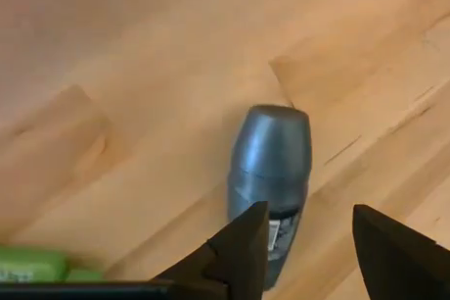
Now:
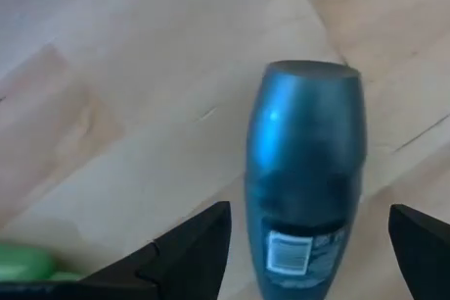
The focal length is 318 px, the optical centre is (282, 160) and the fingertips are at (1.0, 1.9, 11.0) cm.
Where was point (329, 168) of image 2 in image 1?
[293, 175]
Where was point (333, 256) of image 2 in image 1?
[290, 234]
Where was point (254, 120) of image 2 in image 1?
[240, 145]
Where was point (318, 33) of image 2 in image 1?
[275, 86]
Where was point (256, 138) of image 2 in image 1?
[242, 157]
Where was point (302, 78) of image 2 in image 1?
[275, 118]
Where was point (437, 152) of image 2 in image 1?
[349, 165]
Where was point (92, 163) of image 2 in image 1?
[104, 177]
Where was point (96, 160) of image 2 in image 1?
[107, 175]
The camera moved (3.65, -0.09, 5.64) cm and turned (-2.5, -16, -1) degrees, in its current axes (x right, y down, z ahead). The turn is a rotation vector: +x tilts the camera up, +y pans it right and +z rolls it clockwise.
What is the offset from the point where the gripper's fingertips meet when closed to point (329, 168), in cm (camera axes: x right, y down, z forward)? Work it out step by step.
In image 1: (293, 175)
Lens distortion: small
Corrected for the turn = (293, 175) rotated by (2.5, 16, 1) degrees = (385, 162)
Disparity in x = 385 - 329 = 56 px
Pixels from centre = 385 - 282 = 103 px
Depth = (focal length * move right - pixels from centre * move ahead) / disparity = (318 * 3.65 - 103 * 5.64) / 56 = (1160.7 - 580.92) / 56 = 579.78 / 56 = 10.4 cm
Right of the camera = (x - centre x) * depth / focal length = (329 - 282) * 10.4 / 318 = 1.5 cm
Down from the camera = (y - centre y) * depth / focal length = (168 - 160) * 10.4 / 318 = 0.3 cm
From the fingertips = (right, down, depth) - fingertips = (1.5, 0.3, 10.4) - (1.0, 1.9, 11.0) = (0.5, -1.6, -0.6) cm
Would closing now pinch that exact spot? maybe
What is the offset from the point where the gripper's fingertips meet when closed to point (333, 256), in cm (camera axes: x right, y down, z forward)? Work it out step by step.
In image 1: (290, 234)
Lens distortion: small
Corrected for the turn = (290, 234) rotated by (2.5, 16, 1) degrees = (380, 223)
Disparity in x = 380 - 333 = 47 px
Pixels from centre = 380 - 282 = 98 px
Depth = (focal length * move right - pixels from centre * move ahead) / disparity = (318 * 3.65 - 98 * 5.64) / 47 = (1160.7 - 552.72) / 47 = 607.98 / 47 = 12.9 cm
Right of the camera = (x - centre x) * depth / focal length = (333 - 282) * 12.9 / 318 = 2.1 cm
Down from the camera = (y - centre y) * depth / focal length = (256 - 160) * 12.9 / 318 = 3.9 cm
From the fingertips = (right, down, depth) - fingertips = (2.1, 3.9, 12.9) - (1.0, 1.9, 11.0) = (1.1, 2.0, 1.9) cm
Would closing now pinch that exact spot? no
